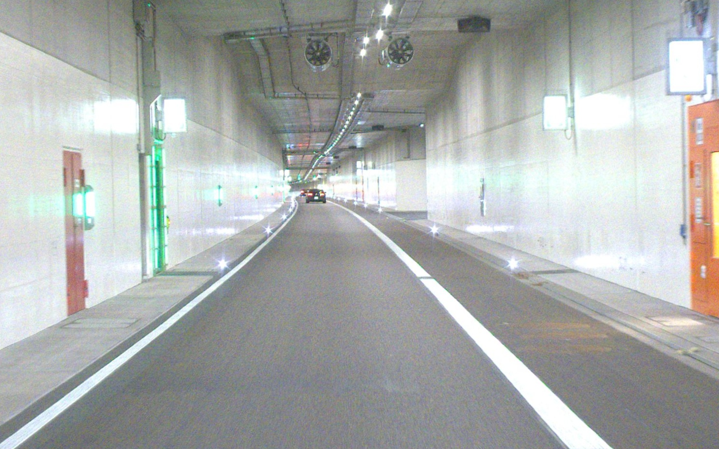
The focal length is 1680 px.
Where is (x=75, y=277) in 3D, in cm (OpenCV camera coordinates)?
(-326, 61, 1927)

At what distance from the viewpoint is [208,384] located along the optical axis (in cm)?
1320

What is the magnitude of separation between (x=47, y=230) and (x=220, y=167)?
936 inches

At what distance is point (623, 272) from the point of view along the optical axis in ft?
86.5

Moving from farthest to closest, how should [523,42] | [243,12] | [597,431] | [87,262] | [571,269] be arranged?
1. [523,42]
2. [243,12]
3. [571,269]
4. [87,262]
5. [597,431]

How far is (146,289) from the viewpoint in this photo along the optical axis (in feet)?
81.0

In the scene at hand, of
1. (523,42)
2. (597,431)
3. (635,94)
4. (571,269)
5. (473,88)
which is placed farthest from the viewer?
(473,88)

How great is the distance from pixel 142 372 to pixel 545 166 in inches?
938

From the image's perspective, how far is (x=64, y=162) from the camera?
18768 mm

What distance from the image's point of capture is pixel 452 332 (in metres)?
18.2

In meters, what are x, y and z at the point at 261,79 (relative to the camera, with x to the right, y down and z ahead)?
(-3.43, -5.06, 58.95)

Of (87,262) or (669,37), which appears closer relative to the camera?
(87,262)

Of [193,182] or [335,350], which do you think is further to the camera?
[193,182]

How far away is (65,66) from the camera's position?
19085 millimetres

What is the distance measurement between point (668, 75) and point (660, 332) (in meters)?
5.66

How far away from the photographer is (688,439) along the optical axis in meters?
10.4

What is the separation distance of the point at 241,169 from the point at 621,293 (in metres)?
27.5

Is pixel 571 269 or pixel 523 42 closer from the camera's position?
pixel 571 269

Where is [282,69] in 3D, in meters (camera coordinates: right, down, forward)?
(-2.60, -5.23, 56.74)

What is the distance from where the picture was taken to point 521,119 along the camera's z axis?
4202 centimetres

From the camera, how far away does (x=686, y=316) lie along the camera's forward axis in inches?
767

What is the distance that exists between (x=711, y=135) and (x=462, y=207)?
44.3 metres

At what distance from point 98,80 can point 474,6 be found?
12742 millimetres
